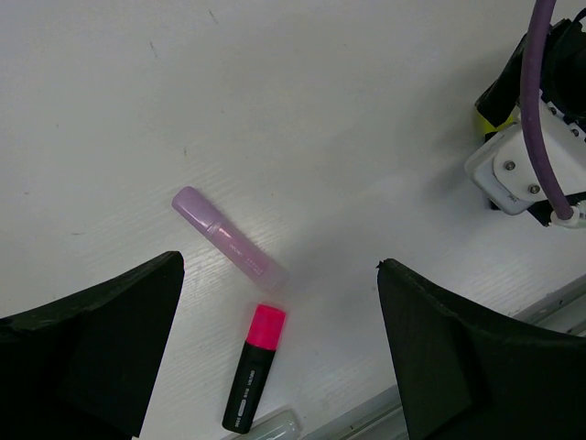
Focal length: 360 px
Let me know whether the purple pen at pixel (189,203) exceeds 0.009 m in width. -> Yes
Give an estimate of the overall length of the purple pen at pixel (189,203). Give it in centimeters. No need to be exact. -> Physically, the purple pen at pixel (189,203) is about 12 cm in length.
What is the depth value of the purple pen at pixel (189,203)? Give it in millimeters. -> Seen from the camera, the purple pen at pixel (189,203) lies at a depth of 303 mm.
